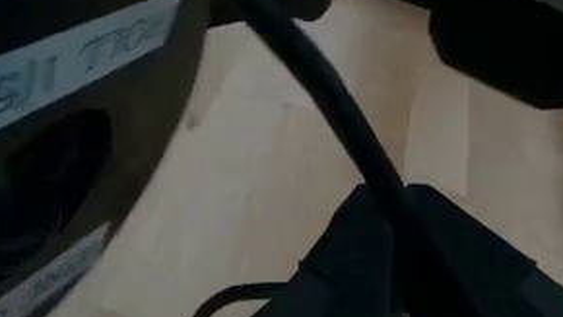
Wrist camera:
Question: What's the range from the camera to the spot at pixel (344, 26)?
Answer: 20 in.

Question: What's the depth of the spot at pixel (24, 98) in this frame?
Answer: 3 in.

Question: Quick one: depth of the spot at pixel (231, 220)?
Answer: 14 in.

